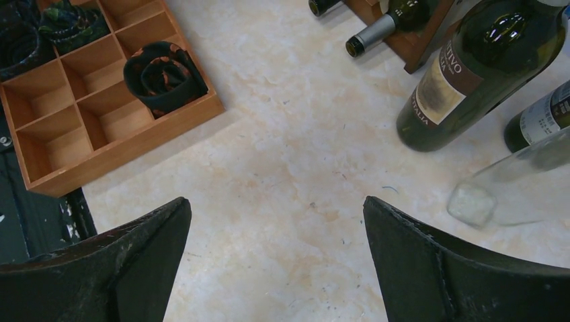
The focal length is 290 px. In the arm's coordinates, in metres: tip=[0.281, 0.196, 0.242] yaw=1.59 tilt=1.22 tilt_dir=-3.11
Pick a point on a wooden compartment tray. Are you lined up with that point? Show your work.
Wooden compartment tray: at (72, 93)
Spot straight below the gripper: (286, 242)
Gap right in the image ≈ -0.294 m
Gap up in the image ≈ 0.192 m
Image right, in the arm's axes = (cos(yaw), sin(yaw)) = (cos(1.59), sin(1.59)) = (-0.019, 1.000)
Image up, in the arm's axes = (-sin(yaw), cos(yaw)) = (-1.000, -0.019)
Move = gap right × image right + gap up × image up = -0.294 × (-0.019, 1.000) + 0.192 × (-1.000, -0.019) = (-0.186, -0.298) m
Goal = tip + move = (0.281, 0.196) + (-0.186, -0.298) = (0.095, -0.102) m
Distance to move = √((-0.186)² + (-0.298)²) = 0.351 m
Lined up (within 0.02 m)? 0.351 ≥ 0.02, so no
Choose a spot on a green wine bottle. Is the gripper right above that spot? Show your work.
Green wine bottle: at (545, 117)
Spot straight below the gripper: (286, 242)
Gap right in the image ≈ 0.289 m
Gap up in the image ≈ 0.126 m
Image right, in the arm's axes = (cos(yaw), sin(yaw)) = (cos(1.59), sin(1.59)) = (-0.019, 1.000)
Image up, in the arm's axes = (-sin(yaw), cos(yaw)) = (-1.000, -0.019)
Move = gap right × image right + gap up × image up = 0.289 × (-0.019, 1.000) + 0.126 × (-1.000, -0.019) = (-0.131, 0.287) m
Goal = tip + move = (0.281, 0.196) + (-0.131, 0.287) = (0.150, 0.483) m
Distance to move = √((-0.131)² + 0.287²) = 0.315 m
Lined up (within 0.02 m)? 0.315 ≥ 0.02, so no
